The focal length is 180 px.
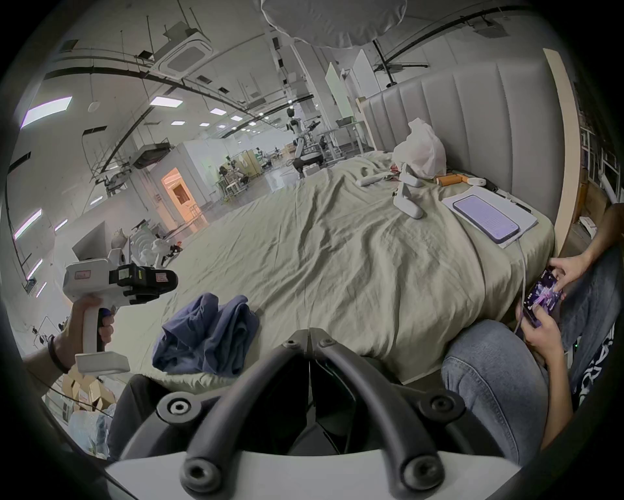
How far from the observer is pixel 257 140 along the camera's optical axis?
19.837 feet

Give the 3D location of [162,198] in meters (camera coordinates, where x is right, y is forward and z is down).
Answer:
(-6.074, 5.666, -2.115)

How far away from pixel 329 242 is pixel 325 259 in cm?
6.0

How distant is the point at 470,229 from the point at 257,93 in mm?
8060

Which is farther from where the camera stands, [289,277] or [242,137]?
[242,137]

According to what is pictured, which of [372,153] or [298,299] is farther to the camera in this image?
[372,153]

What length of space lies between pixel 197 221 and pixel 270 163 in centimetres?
330.2

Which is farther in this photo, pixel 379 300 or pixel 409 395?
pixel 379 300

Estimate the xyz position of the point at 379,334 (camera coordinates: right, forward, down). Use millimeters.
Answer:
(86, 213, 109)

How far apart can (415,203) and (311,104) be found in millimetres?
7152

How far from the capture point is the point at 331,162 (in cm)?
365.8

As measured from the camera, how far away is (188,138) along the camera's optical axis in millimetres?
5277

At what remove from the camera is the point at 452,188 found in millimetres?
405

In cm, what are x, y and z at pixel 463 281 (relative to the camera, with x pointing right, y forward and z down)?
(22.2, 21.0, 4.6)

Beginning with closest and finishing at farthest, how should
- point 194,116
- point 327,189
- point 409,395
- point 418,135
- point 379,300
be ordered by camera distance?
point 409,395 < point 379,300 < point 418,135 < point 327,189 < point 194,116

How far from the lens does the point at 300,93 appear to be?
17.107 ft

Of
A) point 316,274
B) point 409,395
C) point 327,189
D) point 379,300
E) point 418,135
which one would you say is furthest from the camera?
point 327,189

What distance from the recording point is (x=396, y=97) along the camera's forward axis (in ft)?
1.80

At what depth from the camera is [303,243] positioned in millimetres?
467

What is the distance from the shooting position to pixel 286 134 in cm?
599.6

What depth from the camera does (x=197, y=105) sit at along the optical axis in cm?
452.3

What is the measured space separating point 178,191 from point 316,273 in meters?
8.00

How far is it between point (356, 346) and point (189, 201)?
798.0 cm
